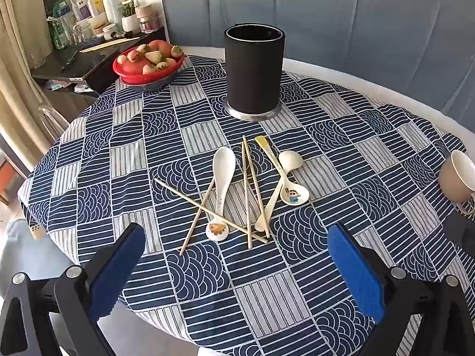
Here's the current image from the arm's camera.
A grasp on the tall black cylindrical holder requires a jaw opening of about 4 in.
A straight line from the thin wooden chopstick near column 159, row 181 to the white ceramic spoon near column 224, row 158 would be 4 in long.
The scene depth at the thin wooden chopstick near column 159, row 181 is 14 in.
